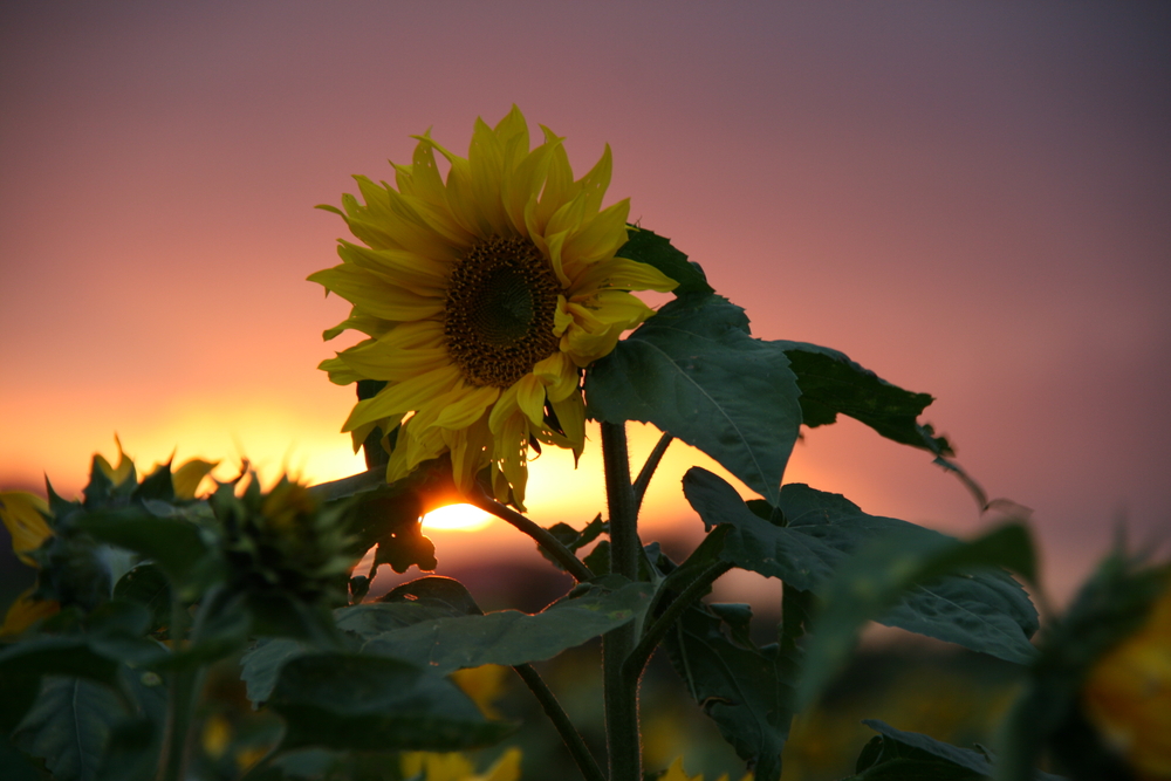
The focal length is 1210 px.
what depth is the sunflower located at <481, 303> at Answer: 60.3 centimetres.
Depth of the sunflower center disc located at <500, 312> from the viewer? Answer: 60.2 centimetres.
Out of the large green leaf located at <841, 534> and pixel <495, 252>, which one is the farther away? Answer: Pixel <495, 252>.
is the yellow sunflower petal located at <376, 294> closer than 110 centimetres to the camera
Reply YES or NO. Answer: YES.
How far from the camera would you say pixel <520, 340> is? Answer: 58.4 centimetres.
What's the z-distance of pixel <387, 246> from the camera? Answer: 58.4 centimetres.
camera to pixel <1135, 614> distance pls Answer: 28.1 centimetres.
